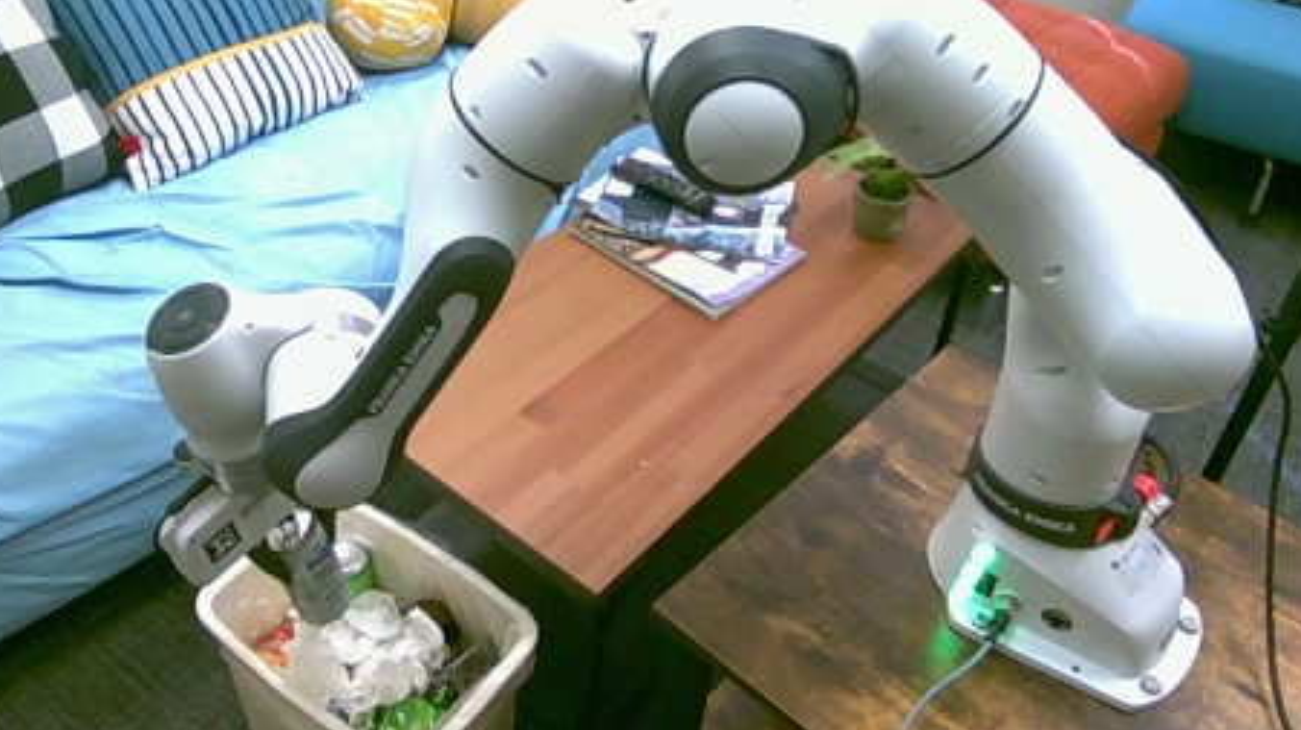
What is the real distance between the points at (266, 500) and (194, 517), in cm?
6.8
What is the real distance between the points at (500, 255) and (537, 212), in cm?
4.3
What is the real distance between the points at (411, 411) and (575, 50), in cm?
27.9
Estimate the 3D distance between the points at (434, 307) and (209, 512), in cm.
31.8
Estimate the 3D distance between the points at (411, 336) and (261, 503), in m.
0.302
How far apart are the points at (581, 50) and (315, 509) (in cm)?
54.3
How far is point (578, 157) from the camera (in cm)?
76.9
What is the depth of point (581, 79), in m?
0.729
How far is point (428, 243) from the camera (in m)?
0.766
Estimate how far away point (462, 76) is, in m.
0.770
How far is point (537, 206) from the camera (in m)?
0.781
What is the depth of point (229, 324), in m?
0.843
